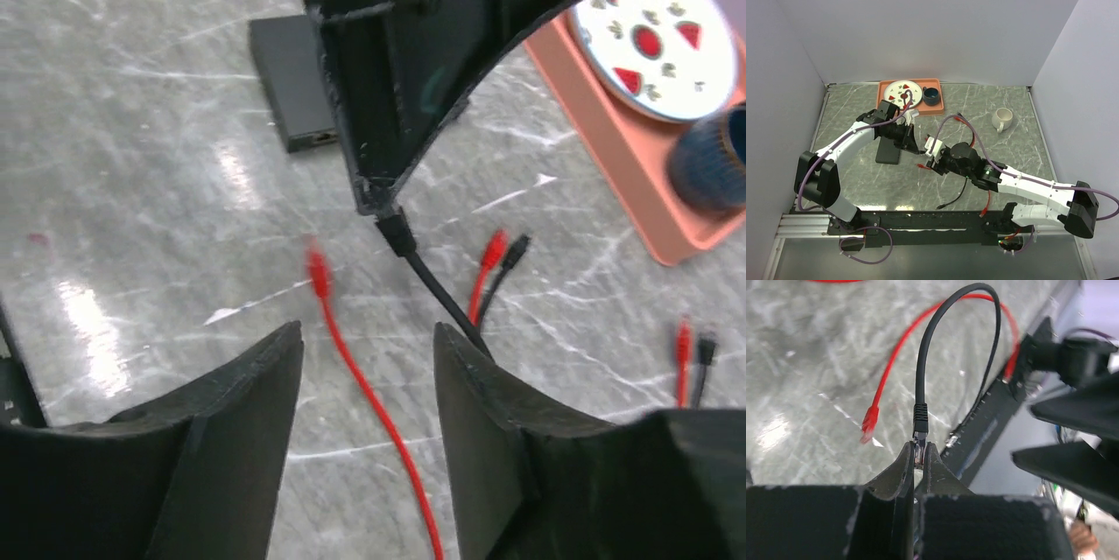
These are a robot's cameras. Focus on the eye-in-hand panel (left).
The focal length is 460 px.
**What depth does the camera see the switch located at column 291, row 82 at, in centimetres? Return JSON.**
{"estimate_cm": 34}

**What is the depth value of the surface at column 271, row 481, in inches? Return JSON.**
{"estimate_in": 4}

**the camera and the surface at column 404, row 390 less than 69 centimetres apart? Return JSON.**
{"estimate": true}

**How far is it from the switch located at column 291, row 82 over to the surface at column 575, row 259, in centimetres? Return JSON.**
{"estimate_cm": 28}

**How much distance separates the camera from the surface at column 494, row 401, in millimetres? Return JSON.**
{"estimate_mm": 84}

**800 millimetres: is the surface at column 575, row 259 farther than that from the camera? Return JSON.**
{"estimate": false}

